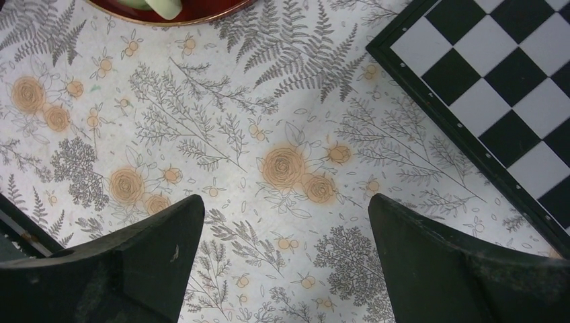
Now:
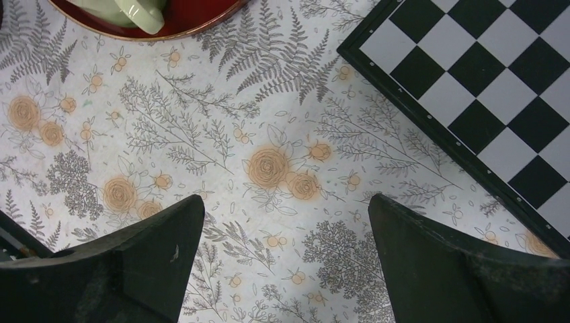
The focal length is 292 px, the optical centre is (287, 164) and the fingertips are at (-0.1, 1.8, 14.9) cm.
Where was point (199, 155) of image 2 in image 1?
[211, 150]
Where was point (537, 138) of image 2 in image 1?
out of view
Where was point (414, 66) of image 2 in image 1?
[448, 70]
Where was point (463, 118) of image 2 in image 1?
[496, 129]
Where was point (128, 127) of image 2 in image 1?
[138, 116]
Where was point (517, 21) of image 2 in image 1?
[565, 26]
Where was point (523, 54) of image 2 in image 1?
[567, 64]
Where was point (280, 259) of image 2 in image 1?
[290, 262]
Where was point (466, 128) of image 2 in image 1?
[498, 139]
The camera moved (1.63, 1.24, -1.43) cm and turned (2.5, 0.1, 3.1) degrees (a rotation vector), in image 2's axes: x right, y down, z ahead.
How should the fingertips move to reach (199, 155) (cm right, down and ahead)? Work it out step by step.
Match in image 1: (211, 150)
Lens distortion: small
Corrected for the turn = (211, 150) rotated by (-2.5, -0.1, -3.1) degrees = (210, 167)
Disparity in y = 167 - 155 = 12 px
Pixels from centre = 167 - 164 = 3 px
Depth = (focal length * move down - pixels from centre * move ahead) / disparity = (292 * 1.24 - 3 * (-1.43)) / 12 = (362.08 - (-4.29)) / 12 = 366.37 / 12 = 30.5 cm
Right of the camera = (x - centre x) * depth / focal length = (199 - 287) * 30.5 / 292 = -9.2 cm
Down from the camera = (y - centre y) * depth / focal length = (155 - 164) * 30.5 / 292 = -0.9 cm
Offset = (right, down, depth) - fingertips = (-9.2, -0.9, 30.5) - (-0.1, 1.8, 14.9) = (-9.1, -2.7, 15.6) cm
Between the fingers? no
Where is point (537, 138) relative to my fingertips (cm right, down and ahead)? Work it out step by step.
Match in image 1: out of view, so can't triangulate
Depth: about 25.2 cm
Right of the camera: about 21.9 cm
Down from the camera: about -2.3 cm
Offset = (right, down, depth) - fingertips = (21.9, -2.3, 25.2) - (-0.1, 1.8, 14.9) = (22.0, -4.1, 10.3) cm
Between the fingers? no
